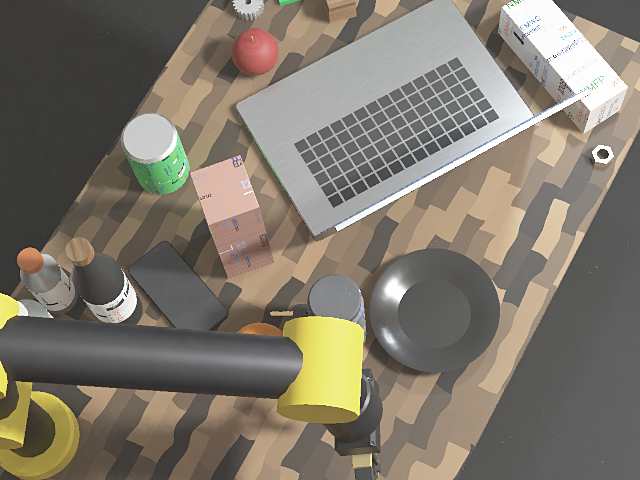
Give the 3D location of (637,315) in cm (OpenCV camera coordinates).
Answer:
(59.2, 14.1, 229.4)

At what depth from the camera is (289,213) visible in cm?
167.5

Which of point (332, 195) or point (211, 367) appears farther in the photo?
point (332, 195)

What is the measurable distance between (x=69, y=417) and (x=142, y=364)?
1.370ft

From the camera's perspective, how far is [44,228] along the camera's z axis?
243.1 cm

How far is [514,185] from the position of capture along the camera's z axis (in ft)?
5.478

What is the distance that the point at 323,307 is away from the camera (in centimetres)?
146.4

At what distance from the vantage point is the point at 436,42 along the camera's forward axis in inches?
68.64

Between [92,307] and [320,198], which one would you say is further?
[320,198]

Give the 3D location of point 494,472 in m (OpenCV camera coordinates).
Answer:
(0.313, 0.417, 2.205)

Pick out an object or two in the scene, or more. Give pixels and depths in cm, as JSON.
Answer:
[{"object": "key", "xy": [294, 313], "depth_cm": 161.9}, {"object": "box", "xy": [233, 216], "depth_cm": 146.9}]

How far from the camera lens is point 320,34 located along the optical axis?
1773 millimetres

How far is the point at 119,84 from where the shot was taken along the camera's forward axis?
253.8 cm

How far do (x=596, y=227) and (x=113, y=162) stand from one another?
41.15 inches

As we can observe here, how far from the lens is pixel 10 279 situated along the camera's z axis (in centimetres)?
239.6

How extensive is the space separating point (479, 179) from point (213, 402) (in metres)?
0.468

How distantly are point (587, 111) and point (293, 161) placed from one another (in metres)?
0.401

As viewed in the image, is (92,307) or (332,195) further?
(332,195)
